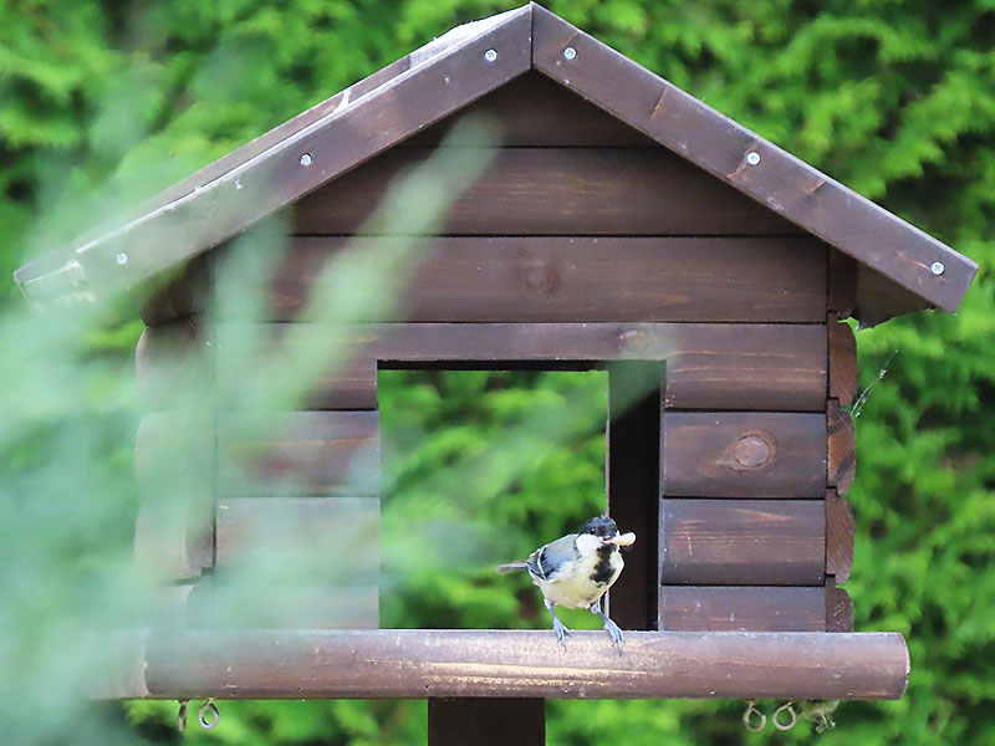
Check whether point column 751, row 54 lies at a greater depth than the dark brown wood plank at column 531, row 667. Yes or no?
Yes.
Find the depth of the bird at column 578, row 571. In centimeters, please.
151 centimeters.
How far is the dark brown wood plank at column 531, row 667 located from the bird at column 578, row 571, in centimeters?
19 centimeters.
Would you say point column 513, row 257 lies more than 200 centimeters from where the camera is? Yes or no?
No.
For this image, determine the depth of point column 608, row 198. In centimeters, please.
140 centimeters.
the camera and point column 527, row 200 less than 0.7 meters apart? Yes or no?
No.
